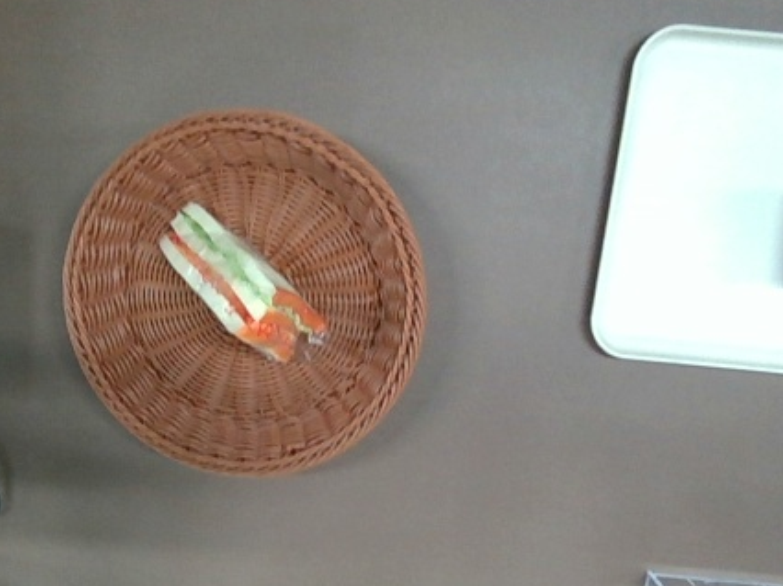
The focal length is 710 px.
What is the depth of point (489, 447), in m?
0.653
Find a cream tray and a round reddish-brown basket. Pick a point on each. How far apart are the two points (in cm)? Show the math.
Cream tray: pixel (714, 219), depth ≈ 59.5 cm
Round reddish-brown basket: pixel (153, 403), depth ≈ 62.1 cm
Gap in the image plane ≈ 50.1 cm
Depth gap = 62.1 - 59.5 = 2.6 cm
Straight-line distance = √(gap in the image plane² + depth gap²) = √(50.1² + 2.6²) = 50.2 cm
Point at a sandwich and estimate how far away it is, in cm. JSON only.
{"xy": [241, 283], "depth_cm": 52.0}
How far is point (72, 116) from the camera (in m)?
0.600
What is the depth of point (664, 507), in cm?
65.9
